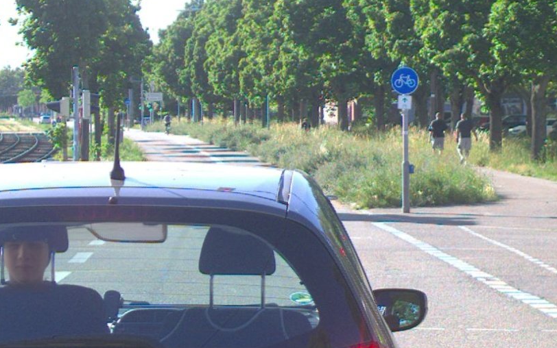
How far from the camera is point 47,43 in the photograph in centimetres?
6766

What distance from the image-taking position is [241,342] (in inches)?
283

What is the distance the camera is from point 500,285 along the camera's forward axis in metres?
28.4

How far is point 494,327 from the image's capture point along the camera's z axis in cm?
2179

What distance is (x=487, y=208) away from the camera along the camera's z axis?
5111cm

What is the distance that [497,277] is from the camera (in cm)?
3009

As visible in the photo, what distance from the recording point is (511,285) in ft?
94.4

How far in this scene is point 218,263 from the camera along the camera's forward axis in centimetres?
719
